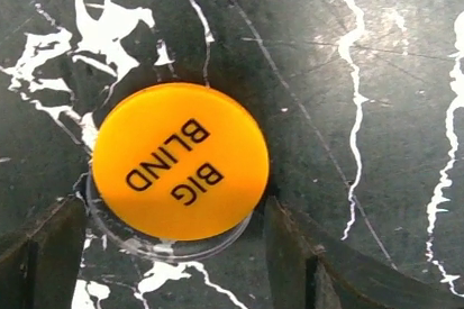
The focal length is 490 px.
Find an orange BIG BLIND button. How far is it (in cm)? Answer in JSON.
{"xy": [181, 154], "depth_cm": 13.3}
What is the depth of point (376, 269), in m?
0.089
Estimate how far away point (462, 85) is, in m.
0.131
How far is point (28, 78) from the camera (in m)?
0.133
